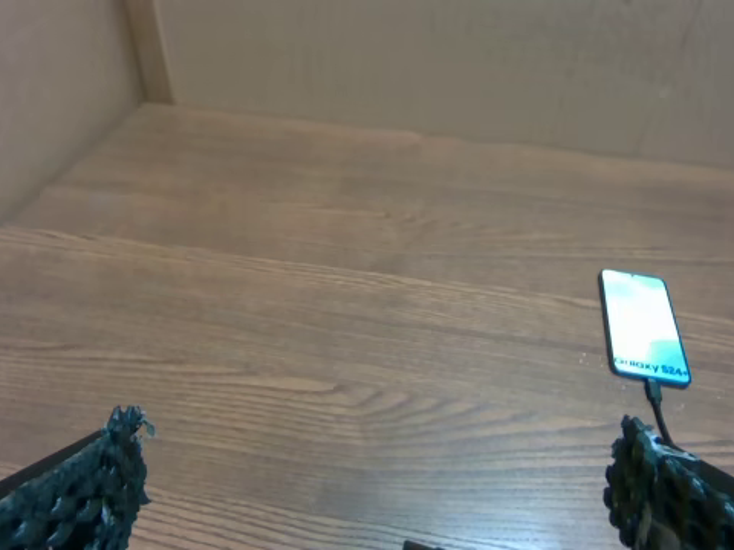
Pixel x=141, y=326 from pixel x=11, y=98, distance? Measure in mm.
around 376 millimetres
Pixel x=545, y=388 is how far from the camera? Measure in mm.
around 474 millimetres
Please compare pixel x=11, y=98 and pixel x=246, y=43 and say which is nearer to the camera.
pixel x=11, y=98
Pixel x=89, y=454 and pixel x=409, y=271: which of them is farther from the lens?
pixel x=409, y=271
